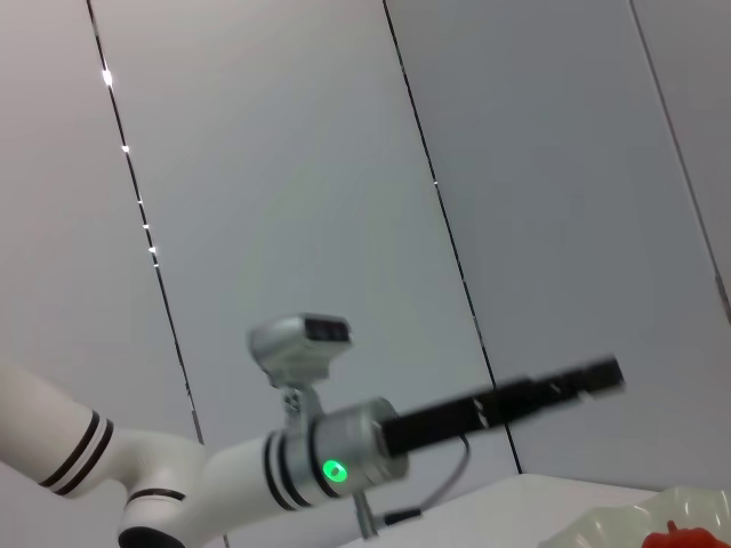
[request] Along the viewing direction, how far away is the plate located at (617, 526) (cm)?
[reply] The plate located at (617, 526) sits about 54.7 cm away.
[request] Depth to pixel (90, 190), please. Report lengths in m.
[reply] The camera is 0.865 m from pixel (90, 190).
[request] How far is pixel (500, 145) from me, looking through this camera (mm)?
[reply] 852 mm or so.
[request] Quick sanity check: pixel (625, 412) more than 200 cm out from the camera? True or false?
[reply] false
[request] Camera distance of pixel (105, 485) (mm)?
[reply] About 814 mm from the camera.
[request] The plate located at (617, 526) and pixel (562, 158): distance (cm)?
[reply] About 39.1 cm apart.
